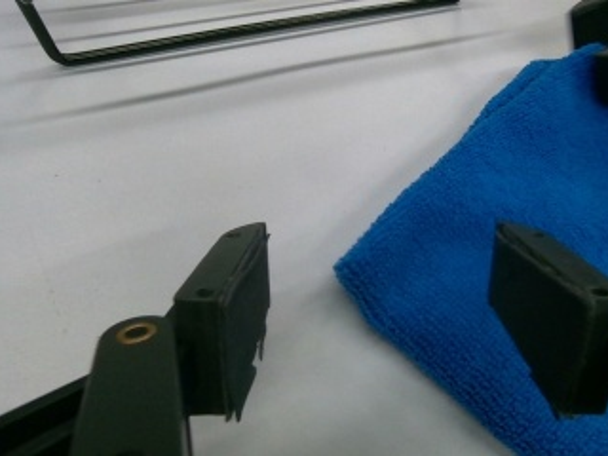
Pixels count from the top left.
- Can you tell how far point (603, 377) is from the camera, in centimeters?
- 6.5cm
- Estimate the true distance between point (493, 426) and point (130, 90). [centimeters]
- 16.9cm
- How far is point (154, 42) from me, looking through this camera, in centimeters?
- 17.6cm
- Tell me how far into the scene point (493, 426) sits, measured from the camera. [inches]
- 4.1in
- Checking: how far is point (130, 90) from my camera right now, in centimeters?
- 16.6cm
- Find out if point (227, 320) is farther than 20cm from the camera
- No
